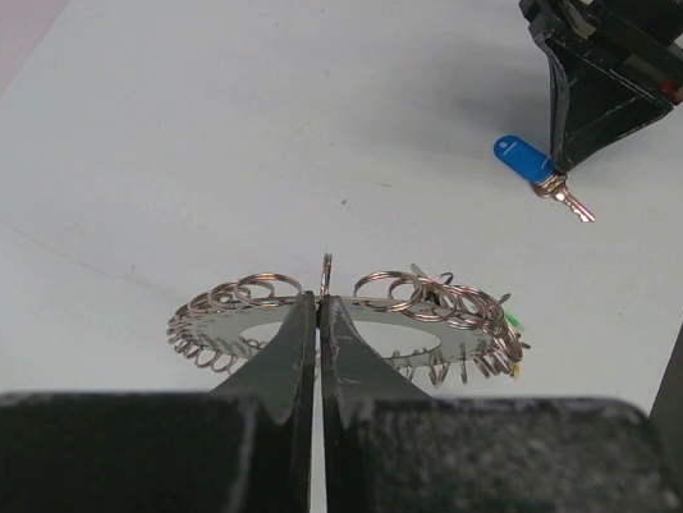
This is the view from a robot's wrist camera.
Question: What's the as-the-crow-flies distance from the spot at pixel [330, 129] to the spot at pixel [73, 271]? Give it in cm.
Answer: Going straight from the spot at pixel [330, 129] to the spot at pixel [73, 271] covers 27.1 centimeters.

Question: Estimate how far from the lens the spot at pixel [73, 271] is. Give it in cm.
Answer: Seen from the camera, the spot at pixel [73, 271] lies at a depth of 45.4 centimeters.

Question: Estimate the distance between the camera and the spot at pixel [184, 44]. Give it in cm.
Answer: From the viewpoint of this photo, the spot at pixel [184, 44] is 51.7 centimeters away.

Question: If I drew a straight line from the spot at pixel [508, 60] to the spot at pixel [138, 197], how long would it be? Give it in cm.
Answer: As the crow flies, the spot at pixel [508, 60] to the spot at pixel [138, 197] is 35.2 centimeters.

Question: What's the distance from my viewpoint to the spot at pixel [356, 283]? Give it in cm.
Answer: In this image, the depth of the spot at pixel [356, 283] is roughly 38.4 centimeters.

